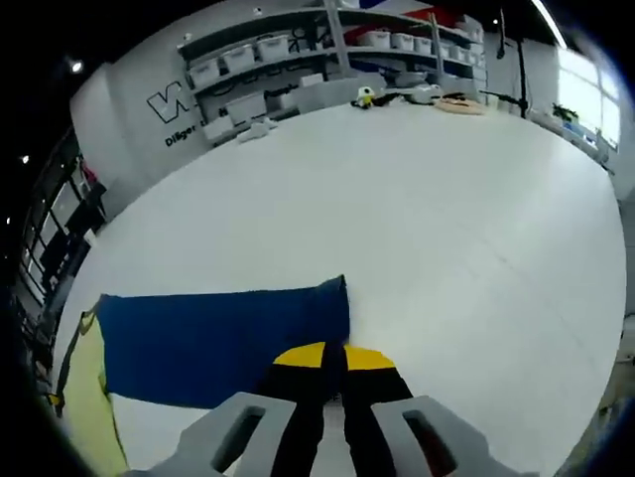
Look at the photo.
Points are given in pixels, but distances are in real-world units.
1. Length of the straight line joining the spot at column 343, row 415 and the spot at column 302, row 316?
72 millimeters
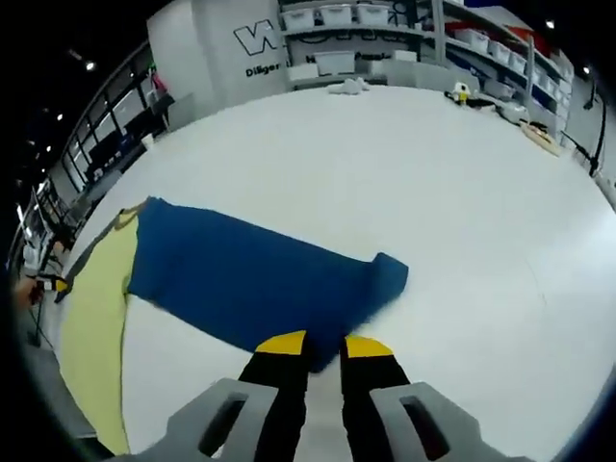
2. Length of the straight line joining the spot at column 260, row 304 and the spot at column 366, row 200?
142 millimeters
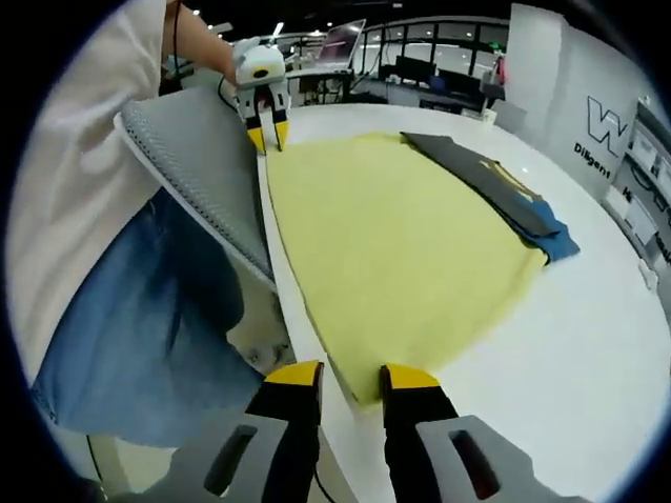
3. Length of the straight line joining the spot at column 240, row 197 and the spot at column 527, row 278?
297 millimeters
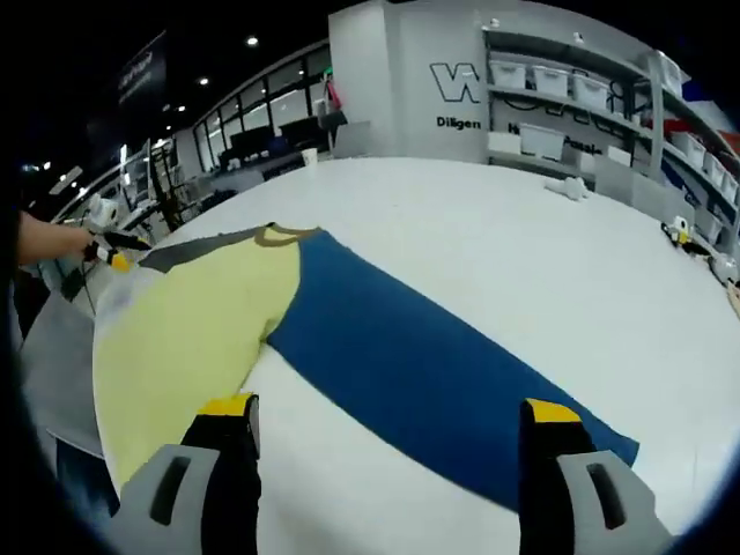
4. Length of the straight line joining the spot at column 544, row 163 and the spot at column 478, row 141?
857 millimeters
